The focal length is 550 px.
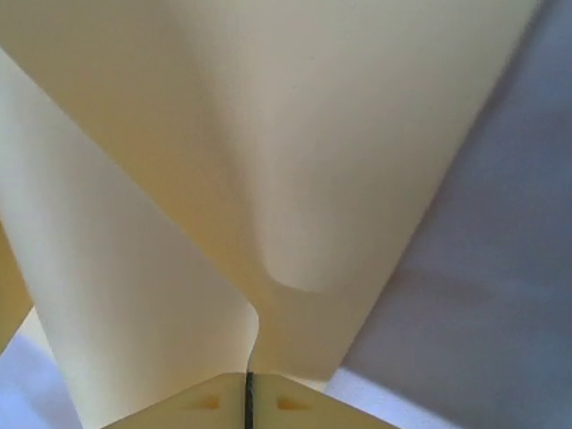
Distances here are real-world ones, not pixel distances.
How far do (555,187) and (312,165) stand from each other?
0.119 ft

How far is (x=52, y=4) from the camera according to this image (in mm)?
100

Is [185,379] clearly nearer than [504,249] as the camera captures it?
No

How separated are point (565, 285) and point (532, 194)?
0.56 inches

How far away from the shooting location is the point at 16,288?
102 mm

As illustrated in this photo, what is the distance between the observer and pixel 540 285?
0.276 ft

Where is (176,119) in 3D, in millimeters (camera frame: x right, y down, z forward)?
(-20, -18, 101)

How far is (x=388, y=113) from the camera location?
0.09 m

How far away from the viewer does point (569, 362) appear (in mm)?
86

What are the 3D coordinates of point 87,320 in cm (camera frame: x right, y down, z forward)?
(-3.9, 2.1, 10.7)

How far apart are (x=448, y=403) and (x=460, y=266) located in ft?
0.08

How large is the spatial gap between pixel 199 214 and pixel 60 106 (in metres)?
0.03

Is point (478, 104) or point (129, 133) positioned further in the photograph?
point (129, 133)

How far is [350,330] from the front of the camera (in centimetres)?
10.0

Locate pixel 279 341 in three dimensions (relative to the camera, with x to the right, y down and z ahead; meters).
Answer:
(-0.002, 0.024, 0.107)

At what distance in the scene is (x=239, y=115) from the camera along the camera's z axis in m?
0.10

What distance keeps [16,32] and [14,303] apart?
5.1 cm

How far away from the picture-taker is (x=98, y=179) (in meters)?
0.10

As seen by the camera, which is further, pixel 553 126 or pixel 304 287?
pixel 304 287

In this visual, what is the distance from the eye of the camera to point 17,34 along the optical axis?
0.10 m
